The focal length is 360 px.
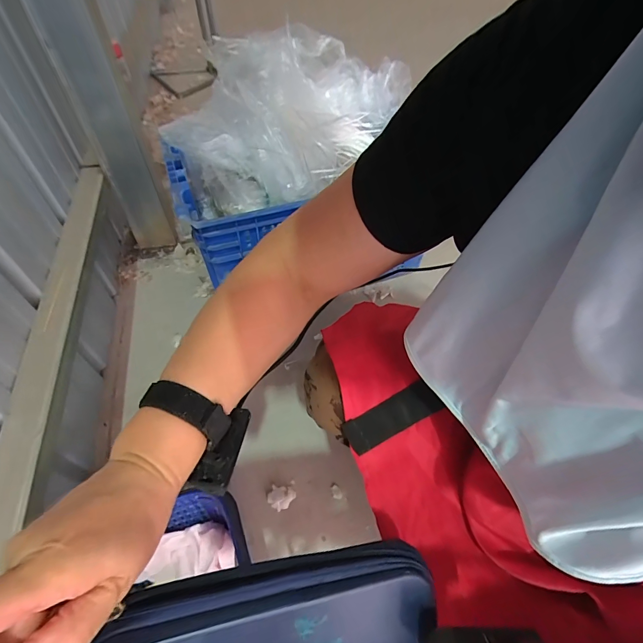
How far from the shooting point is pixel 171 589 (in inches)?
8.65

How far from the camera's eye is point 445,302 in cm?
23.2

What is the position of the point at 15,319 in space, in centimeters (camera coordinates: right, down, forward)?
(-44.5, -0.2, 51.7)

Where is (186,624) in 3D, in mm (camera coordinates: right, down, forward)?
(-77, 172, 203)

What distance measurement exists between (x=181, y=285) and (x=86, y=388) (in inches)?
12.56

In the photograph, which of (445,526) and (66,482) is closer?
(445,526)

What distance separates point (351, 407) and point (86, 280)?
0.723 m

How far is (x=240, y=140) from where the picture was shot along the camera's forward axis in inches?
26.39

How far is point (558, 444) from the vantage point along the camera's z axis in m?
0.203

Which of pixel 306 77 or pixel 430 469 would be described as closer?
pixel 430 469

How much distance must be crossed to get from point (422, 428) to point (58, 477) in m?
0.561

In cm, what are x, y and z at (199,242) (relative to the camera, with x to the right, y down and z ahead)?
(-22.4, -14.5, 65.3)

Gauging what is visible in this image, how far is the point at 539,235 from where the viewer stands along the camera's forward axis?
174mm

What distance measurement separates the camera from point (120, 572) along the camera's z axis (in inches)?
7.55

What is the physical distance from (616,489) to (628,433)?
2.8cm

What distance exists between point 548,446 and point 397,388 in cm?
14.0

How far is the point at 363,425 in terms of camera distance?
33.0cm

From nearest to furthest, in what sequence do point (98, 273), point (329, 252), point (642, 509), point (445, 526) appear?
point (642, 509), point (329, 252), point (445, 526), point (98, 273)

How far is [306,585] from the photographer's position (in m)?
0.224

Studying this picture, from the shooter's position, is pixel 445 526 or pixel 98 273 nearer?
pixel 445 526

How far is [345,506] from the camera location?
620 millimetres

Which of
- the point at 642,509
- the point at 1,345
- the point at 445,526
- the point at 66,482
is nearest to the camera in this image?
the point at 642,509

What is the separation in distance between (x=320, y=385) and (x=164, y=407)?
14.7 centimetres
